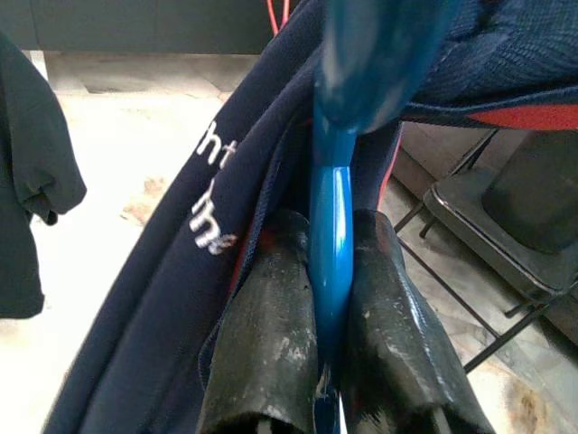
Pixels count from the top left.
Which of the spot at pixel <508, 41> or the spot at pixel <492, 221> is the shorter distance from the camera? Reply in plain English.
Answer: Of the spot at pixel <508, 41> and the spot at pixel <492, 221>, nearest the camera position is the spot at pixel <508, 41>.
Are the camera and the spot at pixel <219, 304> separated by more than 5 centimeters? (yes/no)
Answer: yes
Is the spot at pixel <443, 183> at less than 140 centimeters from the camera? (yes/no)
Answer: yes
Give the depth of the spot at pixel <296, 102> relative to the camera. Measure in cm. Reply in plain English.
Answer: Relative to the camera, the spot at pixel <296, 102> sits at a depth of 7.6 centimeters.
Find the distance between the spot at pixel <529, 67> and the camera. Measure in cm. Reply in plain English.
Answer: In this image, the depth of the spot at pixel <529, 67> is roughly 6.5 centimeters.
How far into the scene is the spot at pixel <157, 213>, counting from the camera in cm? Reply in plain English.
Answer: From where the picture was taken, the spot at pixel <157, 213> is about 11.5 centimeters away.
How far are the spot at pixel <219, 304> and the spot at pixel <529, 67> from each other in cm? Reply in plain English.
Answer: Measured point to point, the spot at pixel <219, 304> and the spot at pixel <529, 67> are 8.8 centimeters apart.
